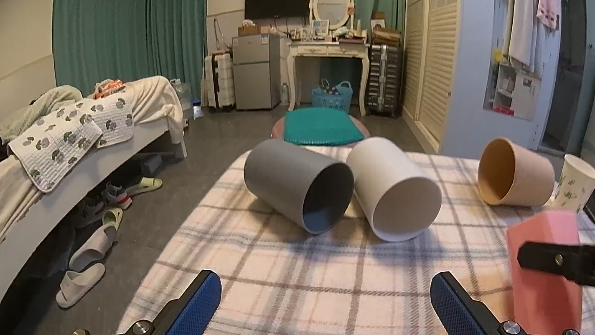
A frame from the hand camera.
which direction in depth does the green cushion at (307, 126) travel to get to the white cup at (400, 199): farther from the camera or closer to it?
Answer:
closer
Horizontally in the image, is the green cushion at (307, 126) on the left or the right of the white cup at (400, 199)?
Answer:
left
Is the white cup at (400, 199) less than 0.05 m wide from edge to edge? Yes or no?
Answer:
no
